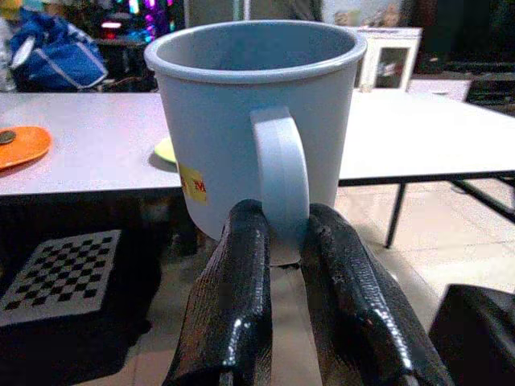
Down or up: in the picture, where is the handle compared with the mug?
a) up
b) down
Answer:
b) down
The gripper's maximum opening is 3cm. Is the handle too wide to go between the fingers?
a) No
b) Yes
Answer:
a) No
